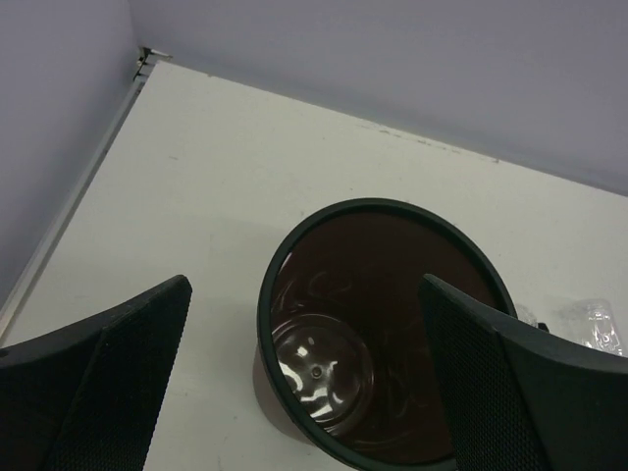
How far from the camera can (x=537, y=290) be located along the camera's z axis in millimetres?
622

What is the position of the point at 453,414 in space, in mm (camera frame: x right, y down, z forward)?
(39, 51, 110)

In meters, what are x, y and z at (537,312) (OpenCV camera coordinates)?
(0.344, 0.117, 0.601)

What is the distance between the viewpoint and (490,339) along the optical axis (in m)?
0.085

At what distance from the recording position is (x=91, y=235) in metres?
0.489

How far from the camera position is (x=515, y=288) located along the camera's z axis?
2.010 ft

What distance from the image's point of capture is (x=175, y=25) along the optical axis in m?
0.633

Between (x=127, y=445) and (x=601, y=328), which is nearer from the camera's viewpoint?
(x=127, y=445)

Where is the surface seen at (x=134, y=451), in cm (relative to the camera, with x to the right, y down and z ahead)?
(-5.4, 6.2, 11.0)

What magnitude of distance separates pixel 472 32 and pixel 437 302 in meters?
0.603

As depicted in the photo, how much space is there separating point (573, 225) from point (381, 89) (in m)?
0.441

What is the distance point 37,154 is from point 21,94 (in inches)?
2.99

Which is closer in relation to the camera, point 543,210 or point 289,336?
point 289,336

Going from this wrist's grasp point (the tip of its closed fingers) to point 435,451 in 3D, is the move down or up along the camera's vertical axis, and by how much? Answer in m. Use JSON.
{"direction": "down", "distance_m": 0.120}

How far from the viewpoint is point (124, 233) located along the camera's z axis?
0.501 meters

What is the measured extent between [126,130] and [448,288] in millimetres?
591

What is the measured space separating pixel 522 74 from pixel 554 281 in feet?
1.151

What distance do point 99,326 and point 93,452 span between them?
0.030 meters

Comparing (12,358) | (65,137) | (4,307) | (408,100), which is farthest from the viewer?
(408,100)

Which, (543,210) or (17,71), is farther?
(543,210)

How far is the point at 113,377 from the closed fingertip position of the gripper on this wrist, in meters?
0.068

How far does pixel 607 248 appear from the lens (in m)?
0.707

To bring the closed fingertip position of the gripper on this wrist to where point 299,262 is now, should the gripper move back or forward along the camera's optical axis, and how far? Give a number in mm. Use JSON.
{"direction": "forward", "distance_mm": 177}

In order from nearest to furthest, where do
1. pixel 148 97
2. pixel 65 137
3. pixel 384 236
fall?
pixel 384 236 → pixel 65 137 → pixel 148 97

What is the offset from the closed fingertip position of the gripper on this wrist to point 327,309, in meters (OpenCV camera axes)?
(0.017, 0.063, 0.326)

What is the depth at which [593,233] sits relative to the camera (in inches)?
28.18

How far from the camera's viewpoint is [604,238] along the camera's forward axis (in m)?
0.716
